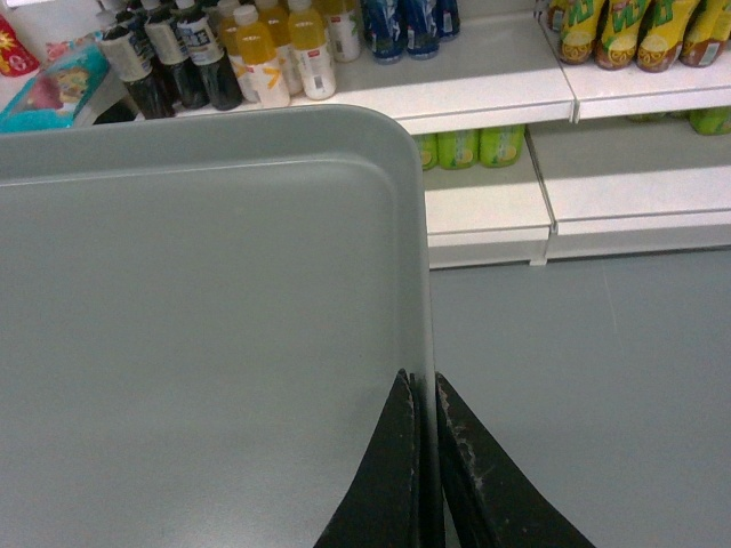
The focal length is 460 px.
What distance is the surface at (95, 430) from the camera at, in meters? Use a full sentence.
The surface at (95, 430) sits 0.109 meters from the camera.
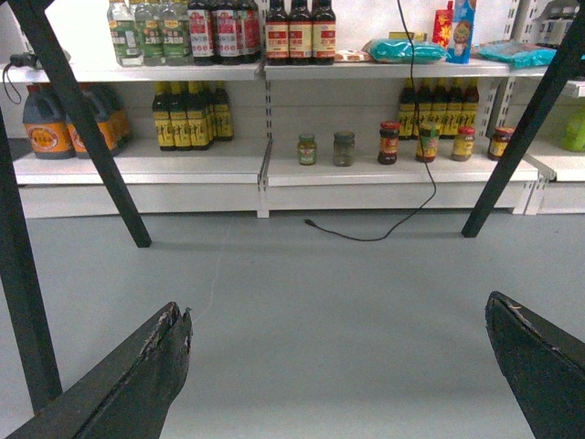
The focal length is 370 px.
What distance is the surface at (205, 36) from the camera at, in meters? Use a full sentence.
The surface at (205, 36) sits 1.116 meters from the camera.
